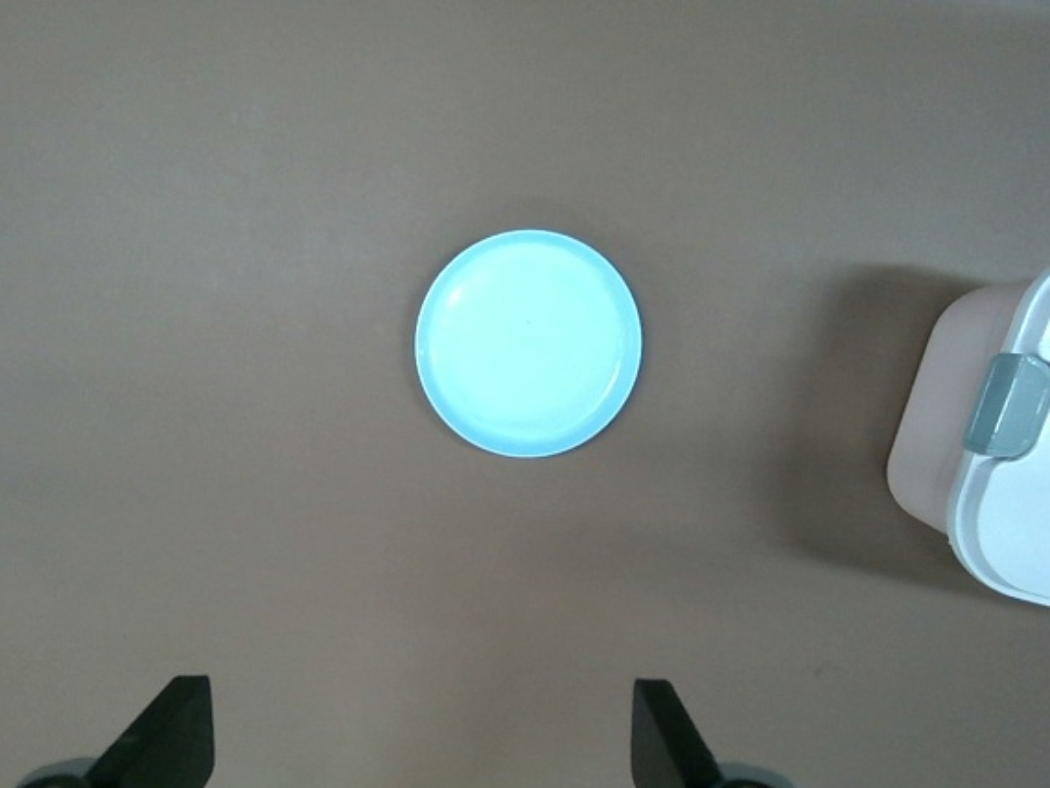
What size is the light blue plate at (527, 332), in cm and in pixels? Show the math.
Physical span ~ 18.4 cm
Edge pixels: (415, 343), (640, 343)
Span in pixels = 640 - 415 = 225 px
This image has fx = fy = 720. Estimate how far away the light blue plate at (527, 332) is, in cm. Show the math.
Distance = focal length * physical span / span in pixels = 720 * 18.4 / 225 = 58.9 cm
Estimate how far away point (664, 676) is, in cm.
64.8
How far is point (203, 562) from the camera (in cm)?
64.8
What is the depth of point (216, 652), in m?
0.662
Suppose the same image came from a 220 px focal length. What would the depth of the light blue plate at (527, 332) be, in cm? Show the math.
Distance = focal length * physical span / span in pixels = 220 * 18.4 / 225 = 18.0 cm
